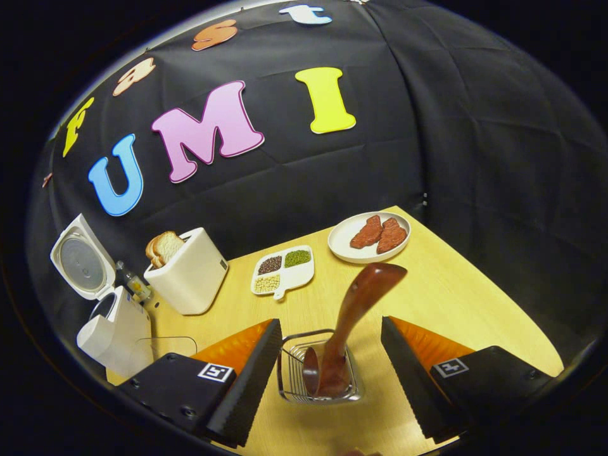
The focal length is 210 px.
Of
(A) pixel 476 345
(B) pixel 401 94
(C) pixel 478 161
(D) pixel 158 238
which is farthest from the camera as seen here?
(B) pixel 401 94

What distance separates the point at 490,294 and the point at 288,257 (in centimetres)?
45.8

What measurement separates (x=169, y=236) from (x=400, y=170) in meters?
0.827

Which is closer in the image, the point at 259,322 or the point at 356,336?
the point at 356,336

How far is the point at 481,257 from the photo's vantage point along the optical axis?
550 millimetres

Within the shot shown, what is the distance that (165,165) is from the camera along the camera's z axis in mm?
554

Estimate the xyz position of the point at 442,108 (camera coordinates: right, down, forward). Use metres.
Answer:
(0.478, -0.505, 0.479)

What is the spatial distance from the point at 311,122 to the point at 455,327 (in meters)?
0.719

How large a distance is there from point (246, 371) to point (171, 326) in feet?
1.700

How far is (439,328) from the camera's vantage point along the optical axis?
20.5 cm

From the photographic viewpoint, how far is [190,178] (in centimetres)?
59.6

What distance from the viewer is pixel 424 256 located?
1.144 ft

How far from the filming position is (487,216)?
0.487m

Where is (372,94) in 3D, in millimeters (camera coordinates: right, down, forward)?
(233, -576, 571)

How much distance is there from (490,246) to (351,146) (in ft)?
2.192

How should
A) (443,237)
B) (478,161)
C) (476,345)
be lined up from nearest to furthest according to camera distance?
(476,345) → (478,161) → (443,237)

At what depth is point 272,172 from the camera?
643 mm

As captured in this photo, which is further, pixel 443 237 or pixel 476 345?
pixel 443 237

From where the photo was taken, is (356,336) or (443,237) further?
(443,237)

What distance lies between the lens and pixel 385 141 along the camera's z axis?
659 millimetres

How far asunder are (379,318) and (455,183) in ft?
2.146

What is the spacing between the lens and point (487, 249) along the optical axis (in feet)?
1.688

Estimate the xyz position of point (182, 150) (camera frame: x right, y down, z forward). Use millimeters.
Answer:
(-420, -296, 549)
